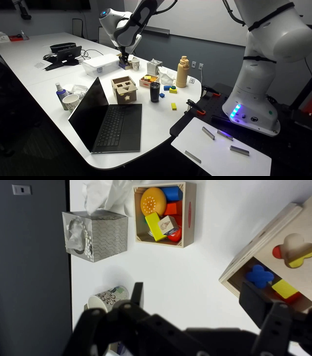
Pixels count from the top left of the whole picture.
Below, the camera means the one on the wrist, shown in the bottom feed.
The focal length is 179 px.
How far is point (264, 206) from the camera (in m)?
0.335
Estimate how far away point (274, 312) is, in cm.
10.4
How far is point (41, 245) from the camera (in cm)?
156.8
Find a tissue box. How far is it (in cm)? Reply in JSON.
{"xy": [109, 234], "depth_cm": 46.7}
